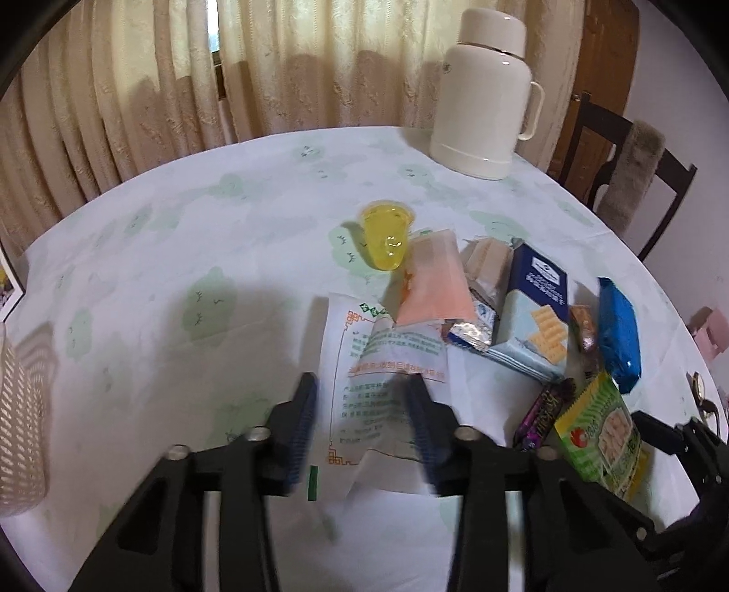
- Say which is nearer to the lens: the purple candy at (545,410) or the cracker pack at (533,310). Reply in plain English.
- From the camera's viewpoint, the closer of the purple candy at (545,410) and the cracker pack at (533,310) is the purple candy.
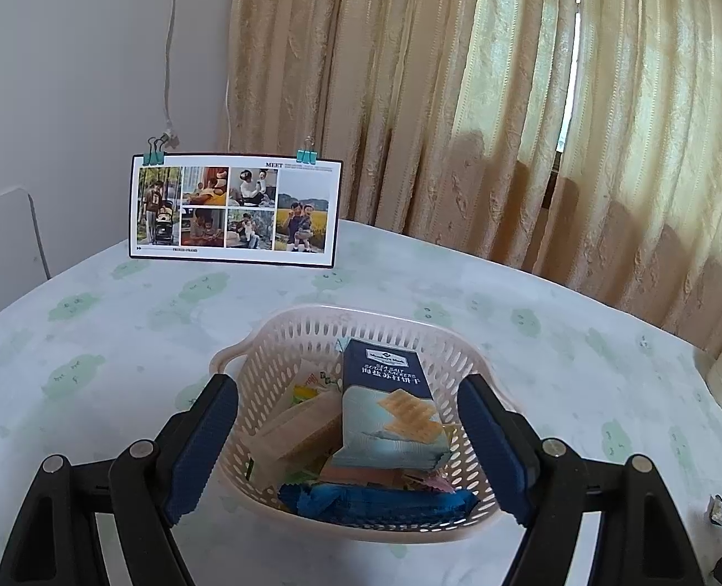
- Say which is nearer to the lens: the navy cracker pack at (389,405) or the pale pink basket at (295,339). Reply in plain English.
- From the camera's viewpoint, the closer of the navy cracker pack at (389,405) and the pale pink basket at (295,339) is the navy cracker pack.
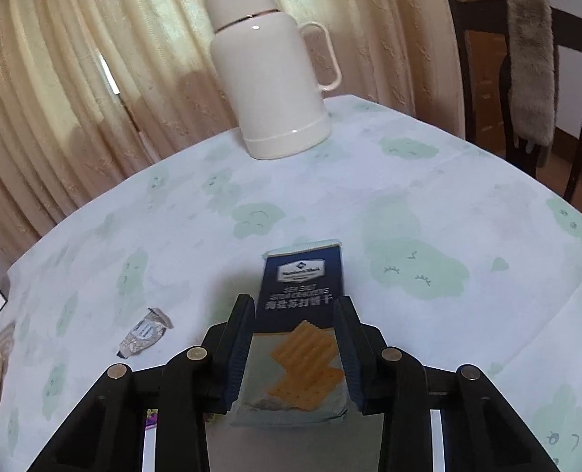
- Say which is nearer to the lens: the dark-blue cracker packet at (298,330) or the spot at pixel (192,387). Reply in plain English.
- From the camera's viewpoint, the closer of the dark-blue cracker packet at (298,330) and the spot at pixel (192,387) is the spot at pixel (192,387).
